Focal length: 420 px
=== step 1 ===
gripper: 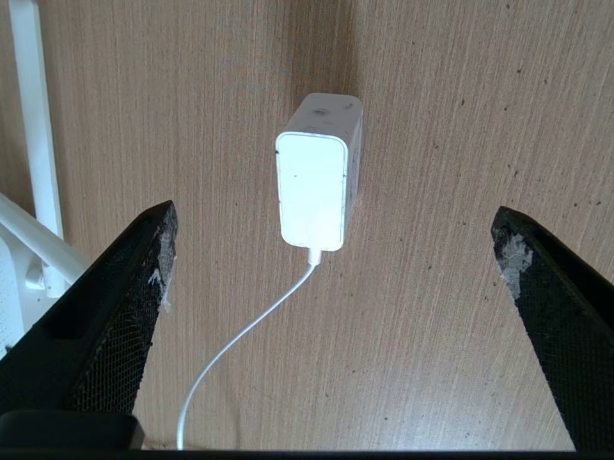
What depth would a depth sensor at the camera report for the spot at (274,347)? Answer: 26.9 centimetres.
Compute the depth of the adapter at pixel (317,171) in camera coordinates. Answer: 16.8 centimetres.
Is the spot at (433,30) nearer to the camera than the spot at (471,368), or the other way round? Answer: The spot at (433,30).
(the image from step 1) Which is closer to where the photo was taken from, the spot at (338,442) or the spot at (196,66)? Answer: The spot at (196,66).
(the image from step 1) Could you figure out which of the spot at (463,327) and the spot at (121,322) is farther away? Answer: The spot at (463,327).
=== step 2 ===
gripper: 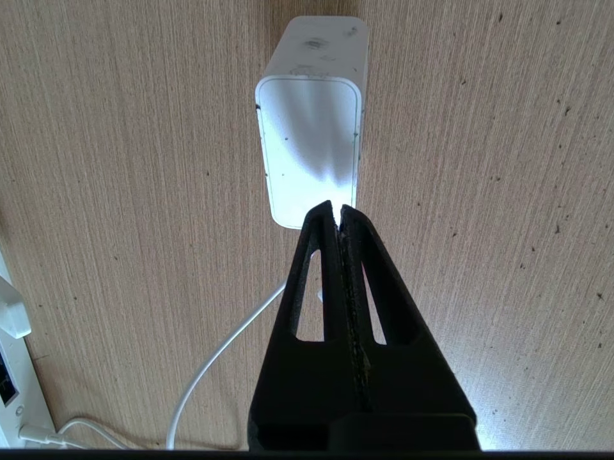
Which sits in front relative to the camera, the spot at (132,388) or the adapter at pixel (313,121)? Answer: The adapter at pixel (313,121).
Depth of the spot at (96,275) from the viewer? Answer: 22.9 centimetres.
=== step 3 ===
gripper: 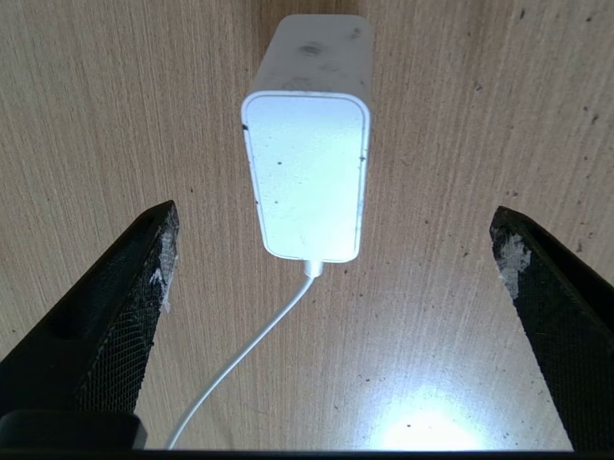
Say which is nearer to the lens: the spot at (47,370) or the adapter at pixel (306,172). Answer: The spot at (47,370).
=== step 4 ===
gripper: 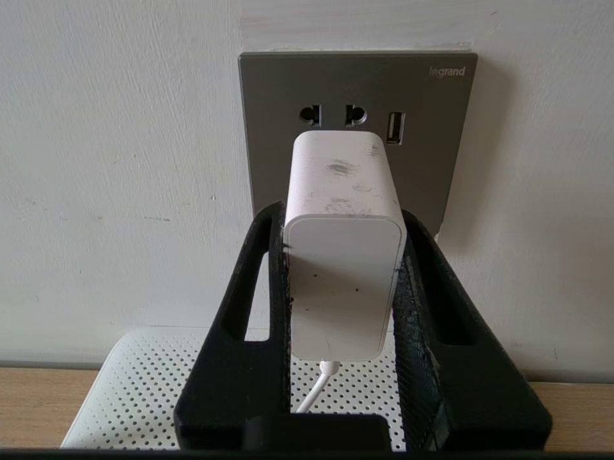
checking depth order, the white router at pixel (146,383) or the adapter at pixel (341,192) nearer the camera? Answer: The adapter.
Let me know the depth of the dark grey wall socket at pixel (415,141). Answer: 15.9 centimetres.
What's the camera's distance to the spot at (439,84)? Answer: 14.6 centimetres.
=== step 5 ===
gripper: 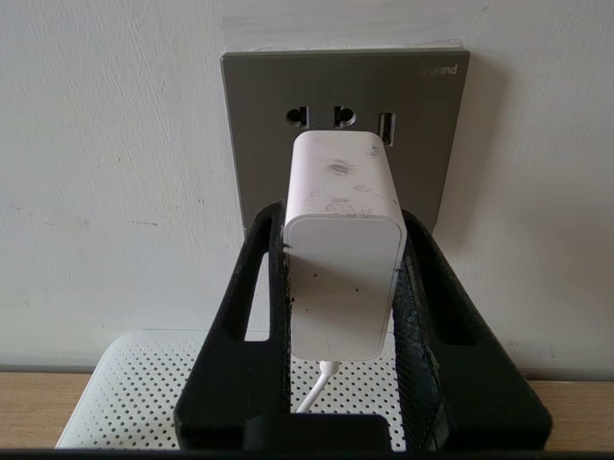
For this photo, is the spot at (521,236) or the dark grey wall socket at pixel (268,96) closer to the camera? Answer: The dark grey wall socket at pixel (268,96).
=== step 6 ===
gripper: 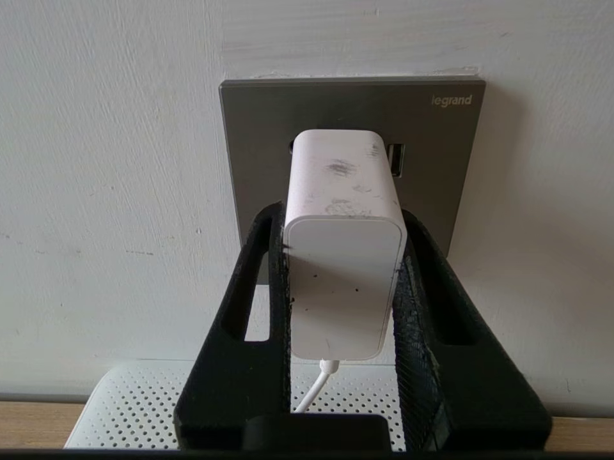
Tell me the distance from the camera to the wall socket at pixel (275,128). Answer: 13.5 centimetres.
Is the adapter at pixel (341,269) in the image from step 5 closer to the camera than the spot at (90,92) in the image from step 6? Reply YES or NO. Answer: YES.
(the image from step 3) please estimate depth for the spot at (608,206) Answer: 15.2 centimetres.
